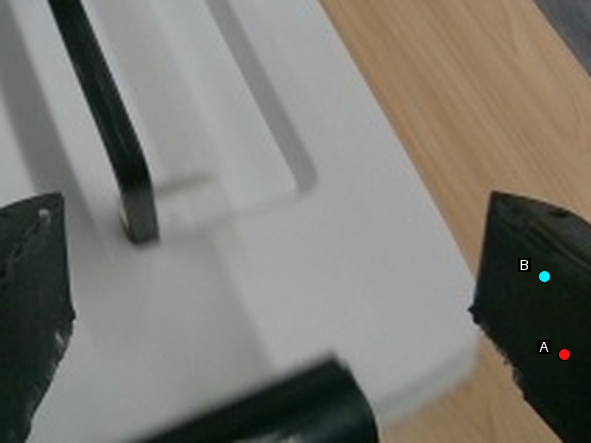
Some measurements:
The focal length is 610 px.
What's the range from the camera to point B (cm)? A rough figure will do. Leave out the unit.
9

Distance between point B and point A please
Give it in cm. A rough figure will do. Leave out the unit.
1

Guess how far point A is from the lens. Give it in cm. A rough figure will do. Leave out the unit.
9

